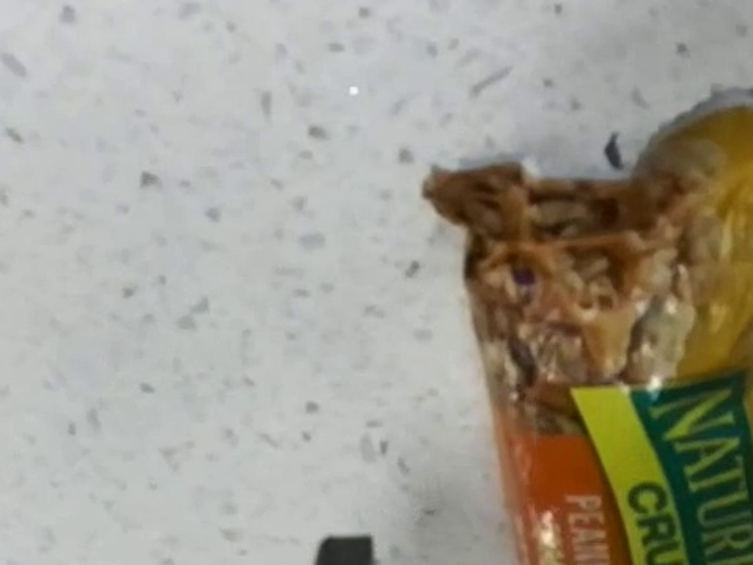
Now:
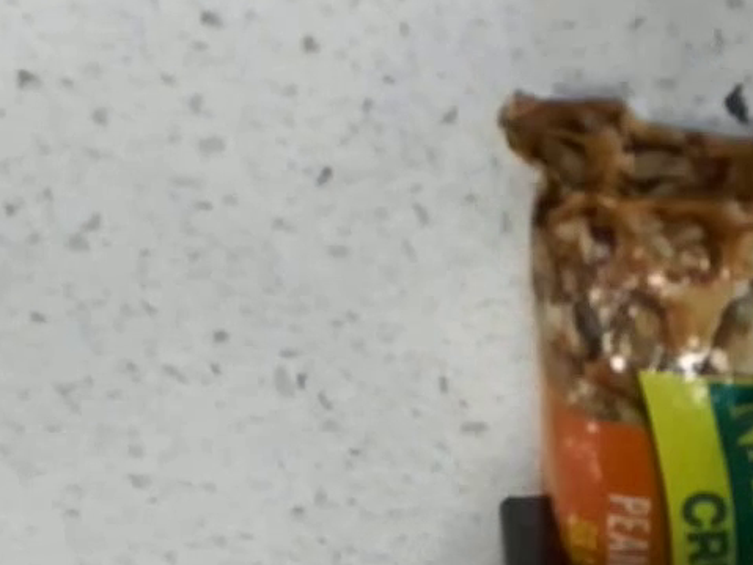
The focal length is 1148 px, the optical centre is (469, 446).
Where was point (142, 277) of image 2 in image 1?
[243, 354]
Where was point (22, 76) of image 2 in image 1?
[145, 178]
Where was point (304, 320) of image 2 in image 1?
[389, 394]
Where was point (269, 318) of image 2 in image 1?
[357, 392]
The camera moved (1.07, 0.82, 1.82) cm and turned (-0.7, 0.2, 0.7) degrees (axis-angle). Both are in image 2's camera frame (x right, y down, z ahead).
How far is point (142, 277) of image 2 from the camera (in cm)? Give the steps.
Match in image 1: (243, 354)
Lens distortion: small
With the camera's turn undone = (243, 354) rotated by (0.7, -0.2, -0.7) degrees = (237, 343)
Parallax in x = 237 − 142 = 95 px
Pixels from centre = 237 − 469 = -232 px
Depth = (focal length × move right − pixels from centre × move ahead) ÷ parallax = (1148 × 1.07 − (-232) × 1.82) ÷ 95 = (1228.36 − (-422.24)) ÷ 95 = 1650.6 ÷ 95 = 17.4 cm
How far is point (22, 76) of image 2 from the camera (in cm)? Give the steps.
Match in image 1: (145, 178)
Lens distortion: small
With the camera's turn undone = (145, 178) rotated by (0.7, -0.2, -0.7) degrees = (136, 167)
Parallax in x = 136 − 22 = 114 px
Pixels from centre = 136 − 469 = -333 px
Depth = (focal length × move right − pixels from centre × move ahead) ÷ parallax = (1148 × 1.07 − (-333) × 1.82) ÷ 114 = (1228.36 − (-606.06)) ÷ 114 = 1834.42 ÷ 114 = 16.1 cm
